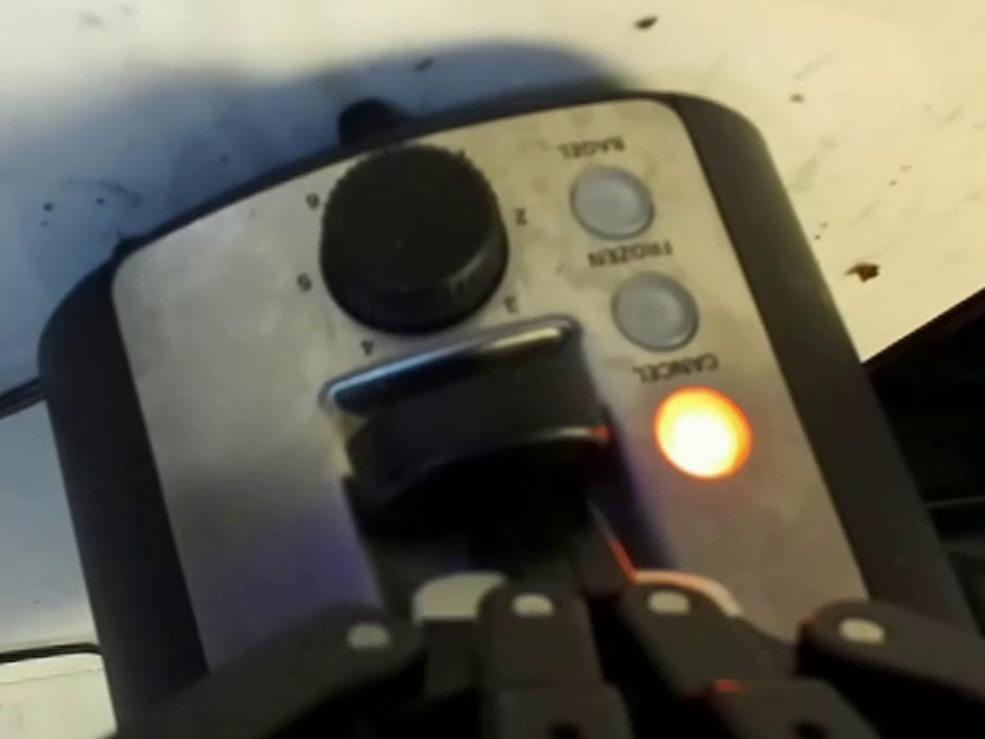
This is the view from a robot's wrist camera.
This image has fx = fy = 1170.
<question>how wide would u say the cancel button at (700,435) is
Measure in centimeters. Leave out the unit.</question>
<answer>1.3</answer>
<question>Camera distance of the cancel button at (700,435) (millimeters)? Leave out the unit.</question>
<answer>157</answer>
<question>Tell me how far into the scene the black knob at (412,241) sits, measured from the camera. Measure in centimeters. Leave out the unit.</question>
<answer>15.5</answer>
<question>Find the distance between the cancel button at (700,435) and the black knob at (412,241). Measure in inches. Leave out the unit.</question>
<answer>1.8</answer>
